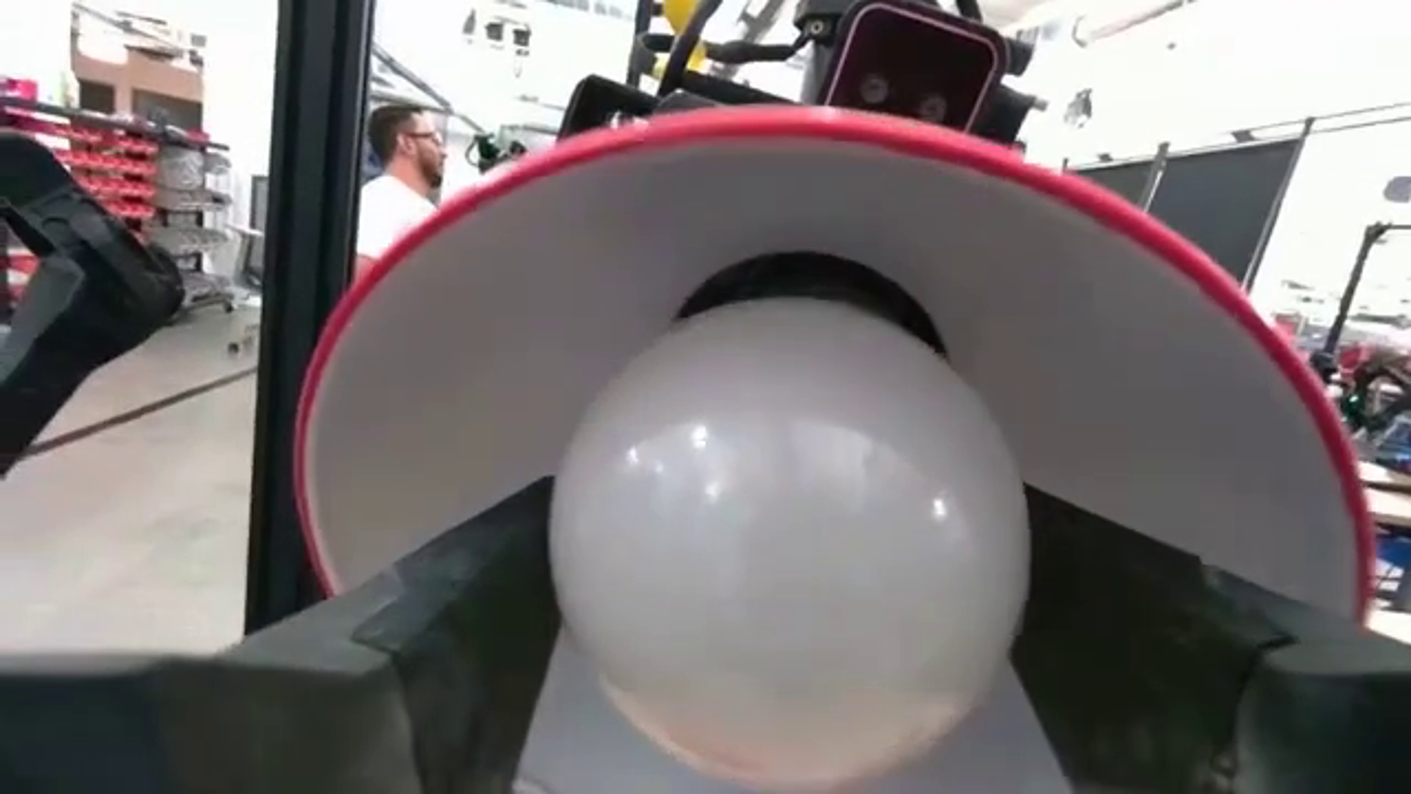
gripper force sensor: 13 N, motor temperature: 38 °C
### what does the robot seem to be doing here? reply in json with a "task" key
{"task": "installing or removing a light bulb in a lamp"}

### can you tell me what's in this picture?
a dark two-fingered gripper is around a round white bulb inside a red-rimmed lampshade, with a workshop and a man in glasses in the background.

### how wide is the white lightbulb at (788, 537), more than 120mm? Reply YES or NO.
NO.

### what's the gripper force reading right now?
13 N

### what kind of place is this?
a bright workshop or lab

